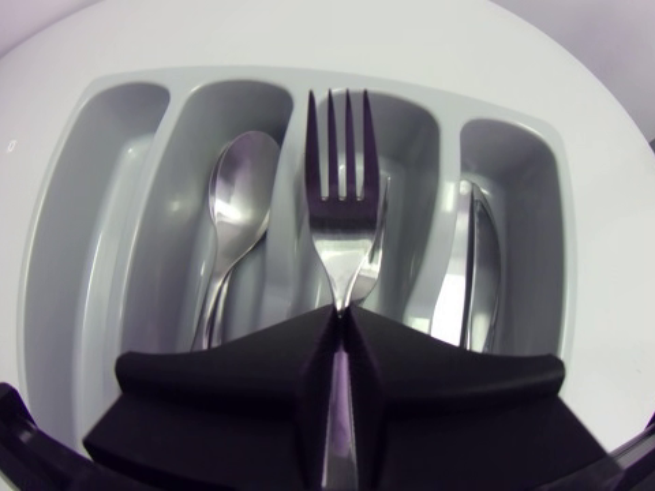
What's the difference between how far the spoon at (238,191) is and how far the fork at (345,218) is from the camera? Answer: 5.4 centimetres
Find the depth of the knife at (483,273). Answer: 15.9 centimetres
Compute the norm of the vector from pixel (254,101) to the knife at (483,273). Answer: 15.3 centimetres
How far is pixel (572,168) from where the picture was taken? Answer: 17.9 centimetres
checking depth order, pixel (392,87) or pixel (120,146) nearer the camera? Answer: pixel (392,87)
Which is more close to camera, pixel (254,101) or pixel (254,280)? Answer: pixel (254,101)
